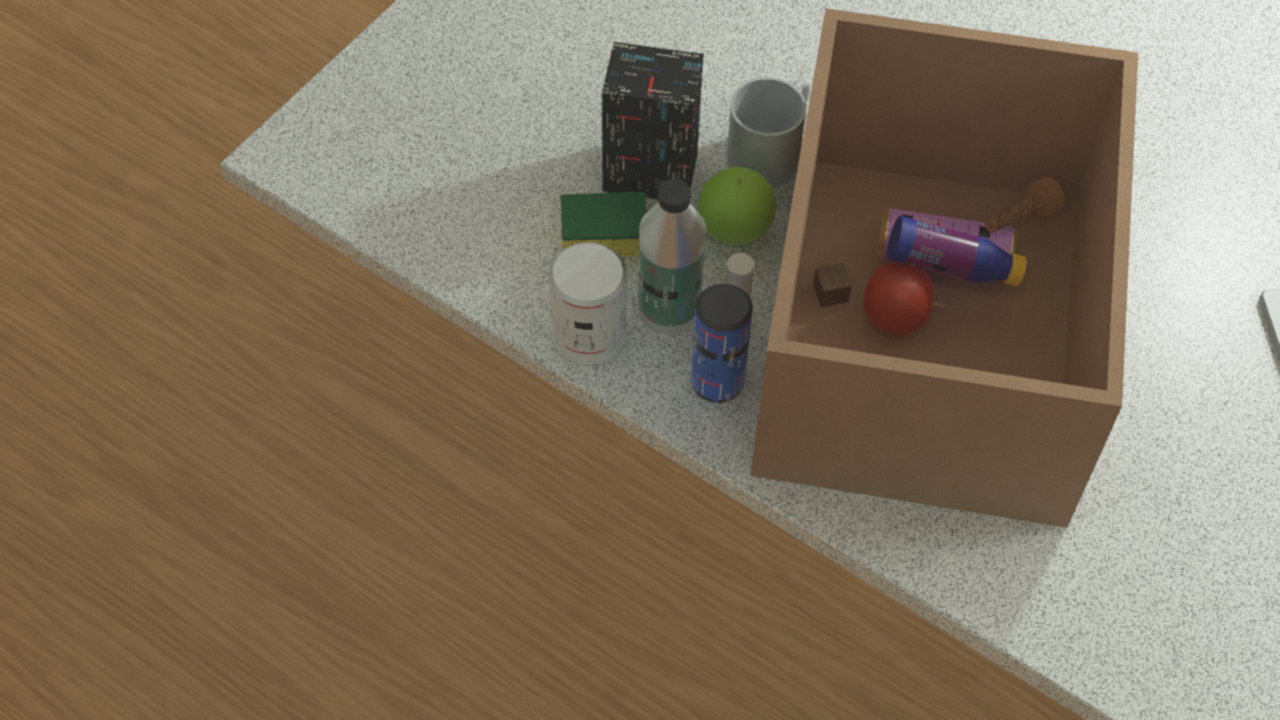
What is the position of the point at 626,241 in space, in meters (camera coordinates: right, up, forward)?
(-0.014, 0.120, 1.863)

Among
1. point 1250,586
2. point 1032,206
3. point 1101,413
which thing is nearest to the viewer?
point 1101,413

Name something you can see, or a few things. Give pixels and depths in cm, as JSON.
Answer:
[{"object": "bottle", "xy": [952, 253], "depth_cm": 177.6}]

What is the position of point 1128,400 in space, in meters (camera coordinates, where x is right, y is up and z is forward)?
(0.477, -0.040, 1.802)

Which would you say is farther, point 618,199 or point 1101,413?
point 618,199

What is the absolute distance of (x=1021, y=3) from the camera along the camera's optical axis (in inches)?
82.04

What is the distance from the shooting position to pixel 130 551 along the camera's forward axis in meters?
2.490

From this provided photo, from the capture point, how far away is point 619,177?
1906 mm

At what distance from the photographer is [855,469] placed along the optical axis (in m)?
1.706

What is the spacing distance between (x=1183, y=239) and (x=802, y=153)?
1.563 ft

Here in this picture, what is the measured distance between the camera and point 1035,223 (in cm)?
191.3

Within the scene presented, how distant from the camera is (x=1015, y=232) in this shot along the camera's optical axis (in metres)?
1.845

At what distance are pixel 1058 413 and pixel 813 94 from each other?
383mm

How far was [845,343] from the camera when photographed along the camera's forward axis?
1830 millimetres

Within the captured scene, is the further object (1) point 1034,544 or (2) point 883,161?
(2) point 883,161

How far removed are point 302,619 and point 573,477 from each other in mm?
415

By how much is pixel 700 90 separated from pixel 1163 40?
56.6 centimetres

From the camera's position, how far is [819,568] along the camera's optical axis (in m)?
2.489
